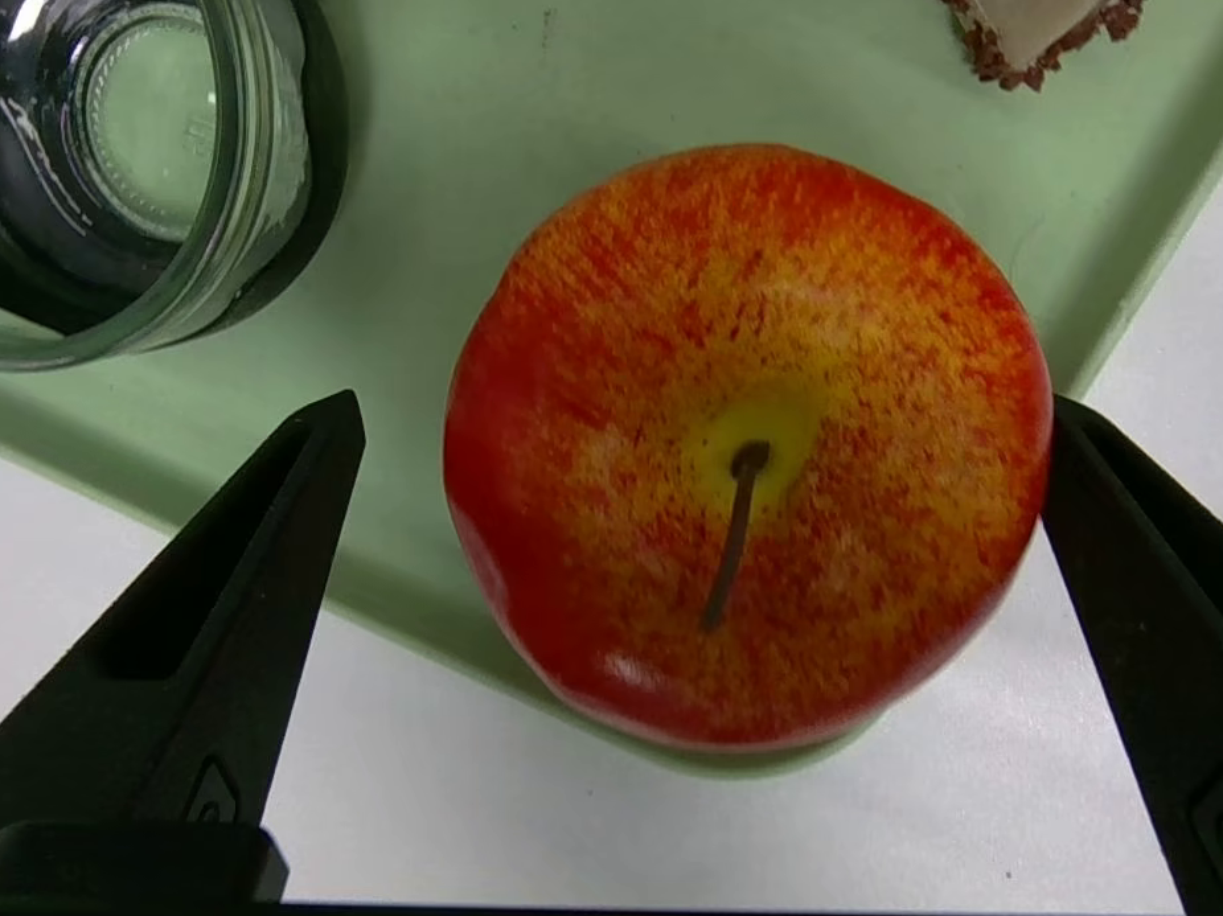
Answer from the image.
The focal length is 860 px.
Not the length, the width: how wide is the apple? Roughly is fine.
about 69 mm
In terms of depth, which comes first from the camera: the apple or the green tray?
the apple
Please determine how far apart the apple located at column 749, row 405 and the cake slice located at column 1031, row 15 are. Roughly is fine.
about 86 mm
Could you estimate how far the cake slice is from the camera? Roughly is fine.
about 130 mm
